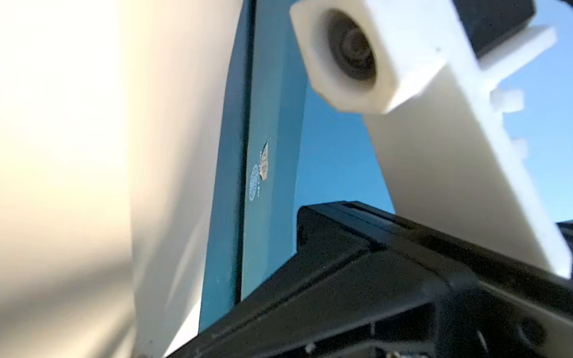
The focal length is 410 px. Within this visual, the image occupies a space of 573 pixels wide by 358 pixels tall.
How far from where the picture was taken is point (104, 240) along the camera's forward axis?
80 mm

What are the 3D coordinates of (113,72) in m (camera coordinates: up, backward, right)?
(0.018, -0.070, -0.032)

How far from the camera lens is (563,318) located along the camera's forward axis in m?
0.11

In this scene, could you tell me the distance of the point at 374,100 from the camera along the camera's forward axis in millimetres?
107

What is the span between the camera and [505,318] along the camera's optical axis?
4.72 inches

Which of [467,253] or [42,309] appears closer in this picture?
[42,309]

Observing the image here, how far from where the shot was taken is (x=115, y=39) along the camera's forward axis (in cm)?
6.8

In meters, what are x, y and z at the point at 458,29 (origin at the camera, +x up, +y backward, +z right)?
(0.032, -0.103, 0.038)

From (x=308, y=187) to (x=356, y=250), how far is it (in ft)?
1.56

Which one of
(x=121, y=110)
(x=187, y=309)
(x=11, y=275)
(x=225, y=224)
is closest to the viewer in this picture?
(x=11, y=275)

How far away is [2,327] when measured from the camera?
0.06 metres

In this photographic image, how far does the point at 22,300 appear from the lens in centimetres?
5.8

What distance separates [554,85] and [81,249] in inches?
24.56

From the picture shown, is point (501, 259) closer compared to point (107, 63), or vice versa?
point (107, 63)

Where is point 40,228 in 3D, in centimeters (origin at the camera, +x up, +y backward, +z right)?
(-0.8, -5.9, -4.0)

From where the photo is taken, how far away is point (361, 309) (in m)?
0.12

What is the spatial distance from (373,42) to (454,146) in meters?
0.04

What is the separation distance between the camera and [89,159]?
0.224ft

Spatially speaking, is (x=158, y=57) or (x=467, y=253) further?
(x=467, y=253)

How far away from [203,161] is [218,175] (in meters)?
0.02

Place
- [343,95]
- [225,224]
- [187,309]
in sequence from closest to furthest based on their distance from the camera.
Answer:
[343,95]
[187,309]
[225,224]
